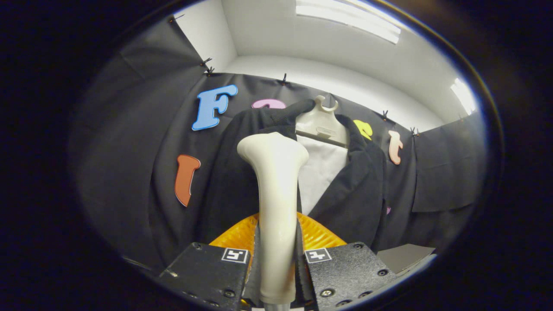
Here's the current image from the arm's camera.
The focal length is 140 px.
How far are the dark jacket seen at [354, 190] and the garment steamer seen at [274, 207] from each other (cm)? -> 18.5 centimeters.
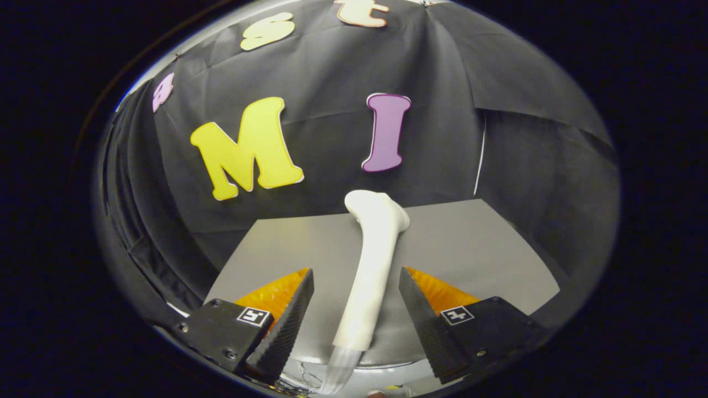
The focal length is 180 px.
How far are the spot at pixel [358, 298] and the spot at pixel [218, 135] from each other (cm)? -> 60.3 centimeters.
